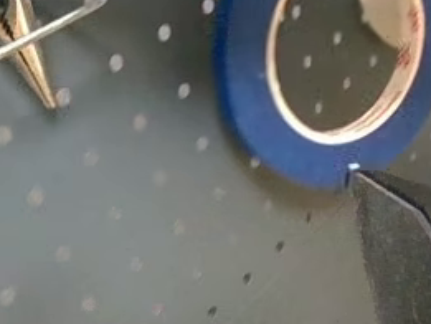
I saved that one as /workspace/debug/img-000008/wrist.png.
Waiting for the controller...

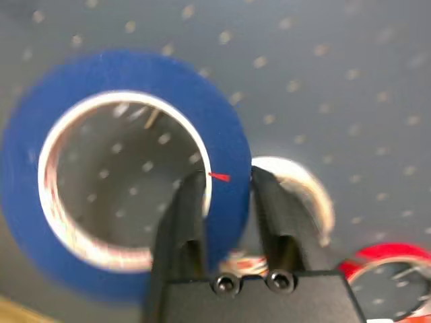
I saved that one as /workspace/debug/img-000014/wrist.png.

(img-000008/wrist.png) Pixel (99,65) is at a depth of 22.9 cm.
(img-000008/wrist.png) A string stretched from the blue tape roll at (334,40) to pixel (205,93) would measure 8.8 cm.
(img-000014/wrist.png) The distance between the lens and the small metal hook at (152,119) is 20.9 cm.
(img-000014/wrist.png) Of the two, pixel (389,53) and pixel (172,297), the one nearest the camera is pixel (172,297).
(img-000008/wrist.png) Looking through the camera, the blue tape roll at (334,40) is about 32.5 cm away.
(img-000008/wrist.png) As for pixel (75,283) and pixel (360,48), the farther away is pixel (360,48).
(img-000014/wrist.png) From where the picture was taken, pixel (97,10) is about 17.8 cm away.
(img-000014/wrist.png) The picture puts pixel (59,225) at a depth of 12.1 cm.
